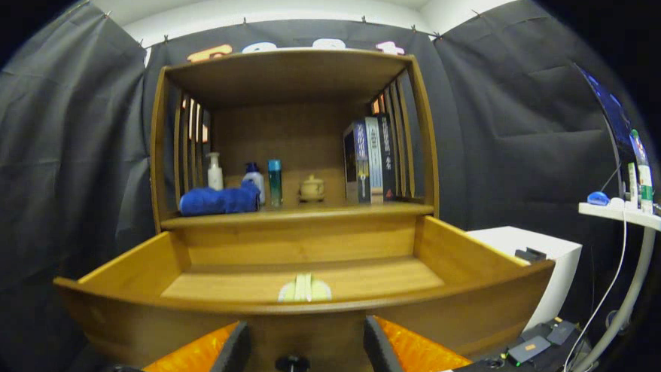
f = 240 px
What is the distance between the camera and the point at (159, 151)?
Answer: It's about 15.9 in away.
How far does the point at (367, 87) lie from the point of view of this shot?
Answer: Looks like 25.6 in.
I'd like the distance from the camera to the point at (356, 279).
Answer: Its depth is about 15.0 in.
